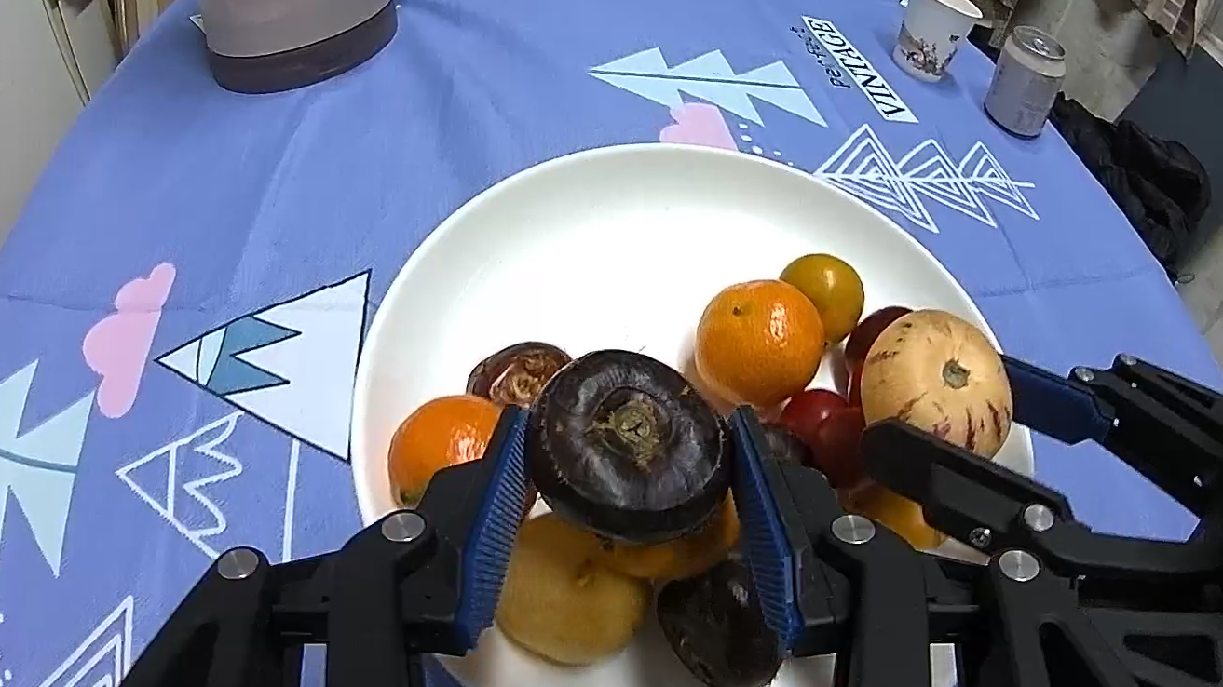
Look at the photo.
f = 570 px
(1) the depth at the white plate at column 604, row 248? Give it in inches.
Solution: approx. 10.0 inches
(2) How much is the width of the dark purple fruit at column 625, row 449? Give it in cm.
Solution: approx. 4.1 centimetres
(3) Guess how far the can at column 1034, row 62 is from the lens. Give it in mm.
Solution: approx. 380 millimetres
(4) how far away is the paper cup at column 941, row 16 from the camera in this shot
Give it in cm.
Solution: approx. 41.3 centimetres
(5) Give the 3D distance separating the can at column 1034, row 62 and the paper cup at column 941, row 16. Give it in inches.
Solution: approx. 3.7 inches
